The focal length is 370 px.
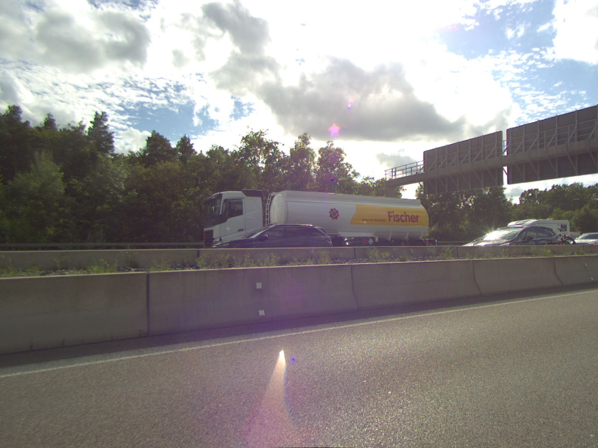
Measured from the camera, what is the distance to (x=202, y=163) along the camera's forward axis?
36.6 m

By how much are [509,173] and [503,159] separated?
5.55 ft

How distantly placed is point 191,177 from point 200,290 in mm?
32687

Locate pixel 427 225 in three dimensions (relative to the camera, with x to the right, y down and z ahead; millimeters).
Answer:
(7836, 112, 22045)

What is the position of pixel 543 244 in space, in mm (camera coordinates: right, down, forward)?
(8385, 682, 12161)

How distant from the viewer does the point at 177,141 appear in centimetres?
7059

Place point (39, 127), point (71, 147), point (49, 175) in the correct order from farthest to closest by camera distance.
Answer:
point (39, 127) > point (71, 147) > point (49, 175)

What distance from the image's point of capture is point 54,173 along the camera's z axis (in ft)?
97.2

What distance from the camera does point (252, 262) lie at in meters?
7.00

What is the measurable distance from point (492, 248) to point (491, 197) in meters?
46.3

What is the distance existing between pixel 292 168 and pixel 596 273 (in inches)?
1254

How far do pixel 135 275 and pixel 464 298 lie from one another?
638 cm

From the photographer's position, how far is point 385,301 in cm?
704

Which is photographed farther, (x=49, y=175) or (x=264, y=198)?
(x=49, y=175)

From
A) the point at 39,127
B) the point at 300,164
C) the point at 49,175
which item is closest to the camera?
the point at 49,175

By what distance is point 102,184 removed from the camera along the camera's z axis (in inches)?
1207

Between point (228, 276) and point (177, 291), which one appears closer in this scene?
point (177, 291)

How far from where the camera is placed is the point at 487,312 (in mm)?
6481

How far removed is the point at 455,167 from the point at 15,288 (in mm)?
31717

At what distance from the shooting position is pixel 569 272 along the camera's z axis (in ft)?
34.0

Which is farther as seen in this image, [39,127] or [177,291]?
[39,127]

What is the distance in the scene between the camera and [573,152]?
78.7ft

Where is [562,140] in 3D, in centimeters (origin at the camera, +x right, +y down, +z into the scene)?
(1661, -508, 2239)
